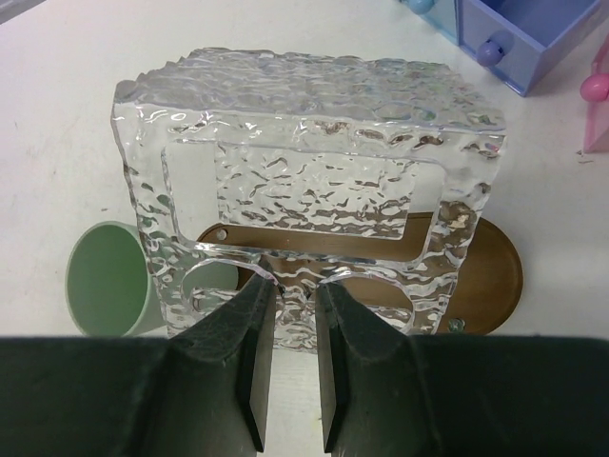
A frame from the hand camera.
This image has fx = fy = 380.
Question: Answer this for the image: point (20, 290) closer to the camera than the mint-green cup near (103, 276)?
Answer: no

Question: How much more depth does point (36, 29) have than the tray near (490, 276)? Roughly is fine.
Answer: roughly 31 cm

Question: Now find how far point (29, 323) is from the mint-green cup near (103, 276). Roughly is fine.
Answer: roughly 35 cm

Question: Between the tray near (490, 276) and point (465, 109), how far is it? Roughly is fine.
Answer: roughly 22 cm

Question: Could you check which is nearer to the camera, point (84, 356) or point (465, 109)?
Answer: point (84, 356)

